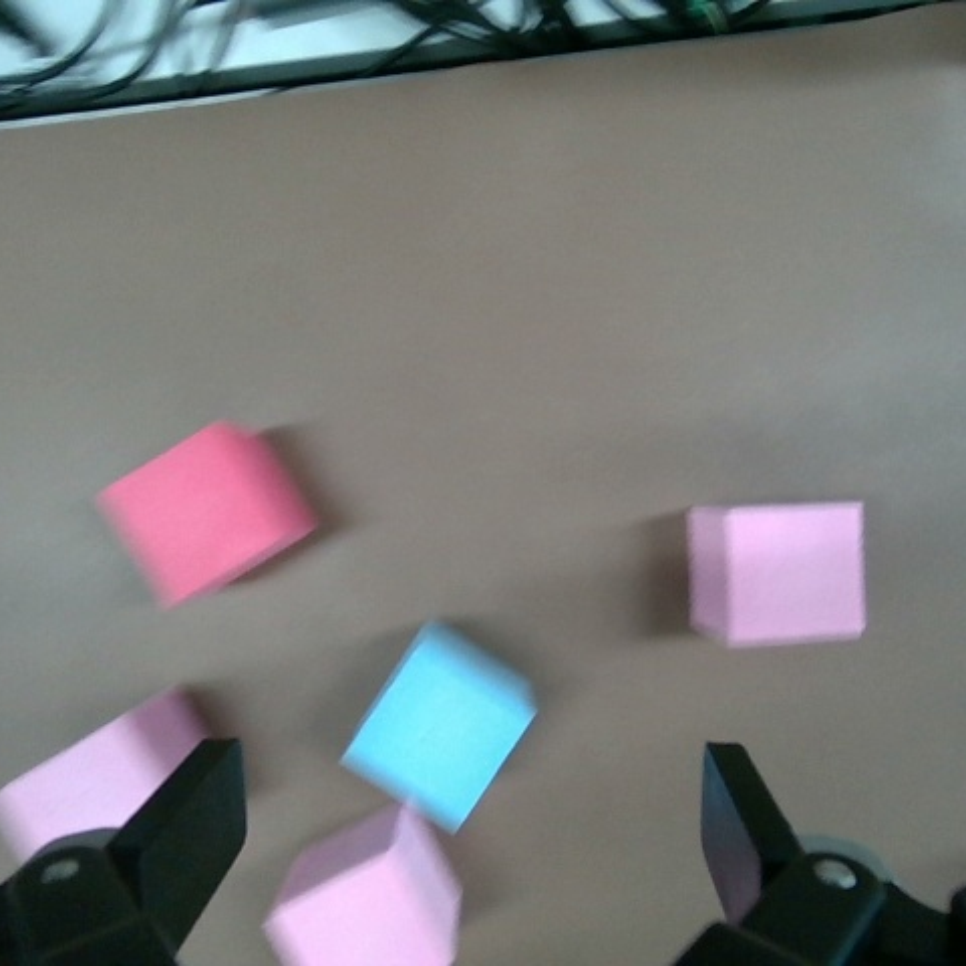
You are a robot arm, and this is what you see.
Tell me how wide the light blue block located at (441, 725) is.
Around 6.2 cm across.
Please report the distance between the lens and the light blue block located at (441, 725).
The depth is 34.5 cm.
